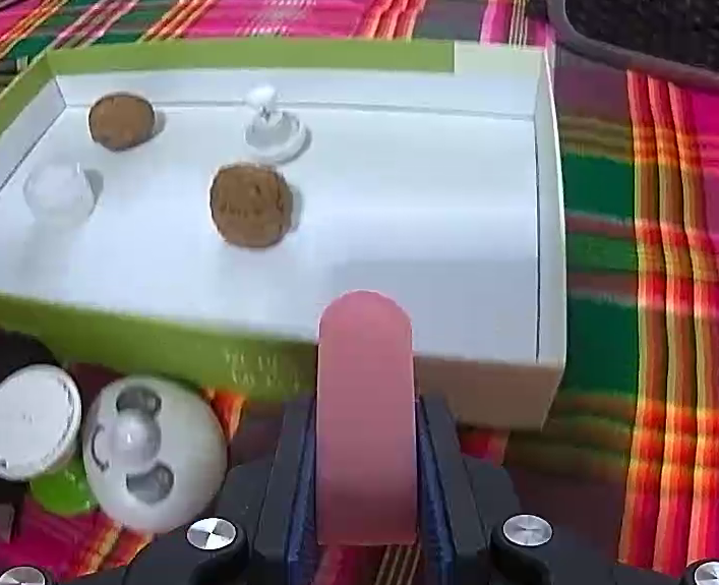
From the look of it, the spot at (578, 245) is 21.0 cm from the camera.
In camera coordinates, the spot at (282, 467) has a depth of 9.6 cm.
The spot at (45, 417) sits 14.9 cm from the camera.
The scene depth at the spot at (49, 414) is 15.0 cm.
The spot at (228, 368) appears at a camera distance of 16.9 cm.
Relative to the camera, the spot at (424, 324) sits at a depth of 19.5 cm.
The vector from the spot at (49, 414) to the spot at (424, 324) has a length of 11.4 cm.
